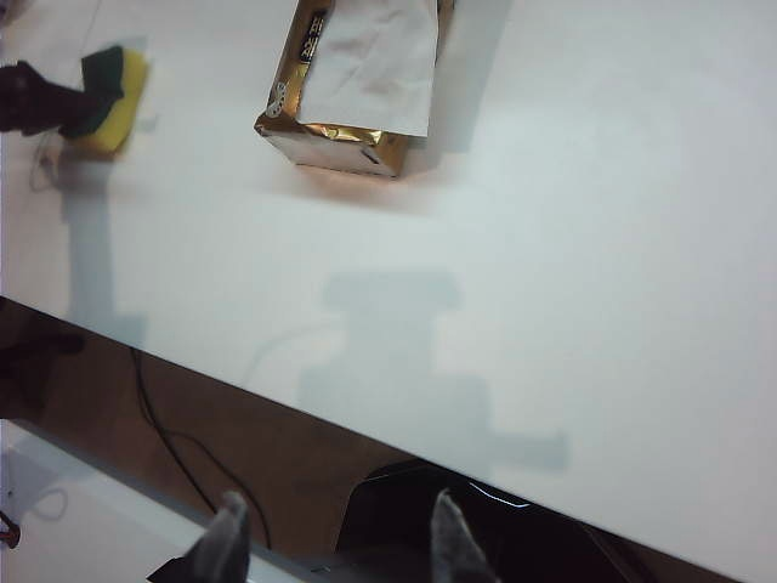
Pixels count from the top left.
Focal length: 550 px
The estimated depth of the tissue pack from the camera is 0.36 meters.
